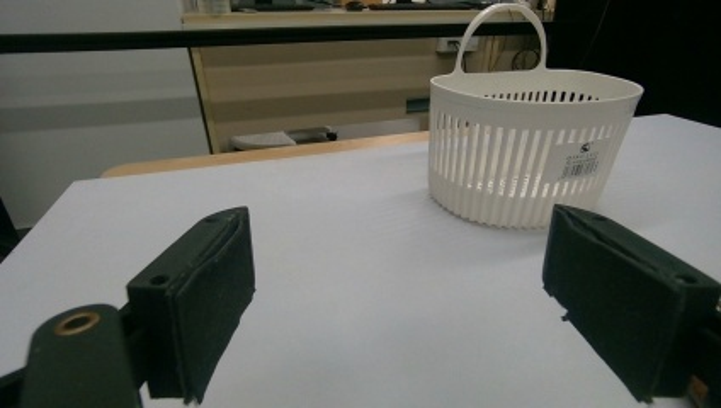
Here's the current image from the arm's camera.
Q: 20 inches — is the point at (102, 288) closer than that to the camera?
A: Yes.
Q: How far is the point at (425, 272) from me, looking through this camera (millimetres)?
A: Depth: 245 millimetres.
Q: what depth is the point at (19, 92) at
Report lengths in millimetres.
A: It's 1115 millimetres away.
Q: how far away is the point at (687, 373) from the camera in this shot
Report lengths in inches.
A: It's roughly 2.5 inches from the lens.
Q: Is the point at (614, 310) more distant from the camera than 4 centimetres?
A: Yes.
